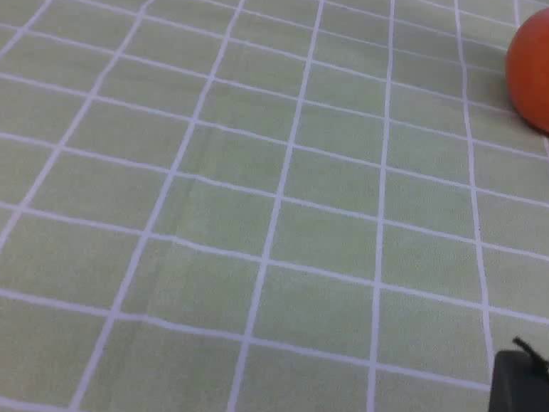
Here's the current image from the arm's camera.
Prompt: How much further away from here is the spot at pixel x=67, y=252 than the spot at pixel x=38, y=393 in centimeters? Leave out the unit.
Response: 4.2

Prompt: How much further away from here is the spot at pixel x=465, y=82 than the spot at pixel x=371, y=181 in centimeters? Leave out the unit.
Response: 8.0

Prompt: How much further away from here is the spot at pixel x=478, y=108 than the spot at pixel x=537, y=386 in centimeters? Leave out the unit.
Response: 26.6

